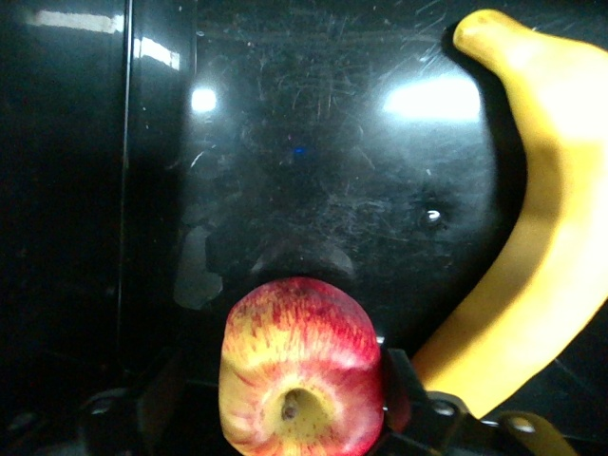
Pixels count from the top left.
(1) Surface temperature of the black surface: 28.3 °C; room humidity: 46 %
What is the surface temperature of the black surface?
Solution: The black surface's temperature is 28.3 °C.
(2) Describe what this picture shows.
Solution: A red and yellow apple sits at the gripper's jaws with a large yellow banana to its right, on a scratched, glossy black surface.
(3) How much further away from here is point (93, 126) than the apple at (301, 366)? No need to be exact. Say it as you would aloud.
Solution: Five centimetres
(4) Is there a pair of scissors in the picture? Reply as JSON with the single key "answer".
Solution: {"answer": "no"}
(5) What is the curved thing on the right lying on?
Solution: A shiny black surface
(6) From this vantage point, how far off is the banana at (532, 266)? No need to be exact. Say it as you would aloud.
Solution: Fifteen centimetres
